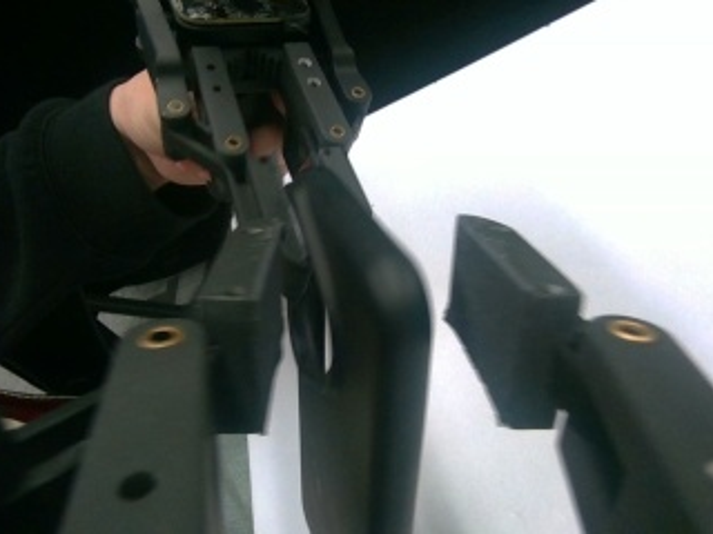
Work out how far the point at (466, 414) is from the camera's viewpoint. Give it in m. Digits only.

0.260

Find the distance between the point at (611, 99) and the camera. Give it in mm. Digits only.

386

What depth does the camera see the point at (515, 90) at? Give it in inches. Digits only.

17.4

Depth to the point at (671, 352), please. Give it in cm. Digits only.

7.0

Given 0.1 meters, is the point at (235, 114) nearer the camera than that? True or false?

False

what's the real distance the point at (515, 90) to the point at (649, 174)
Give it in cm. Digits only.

16.4

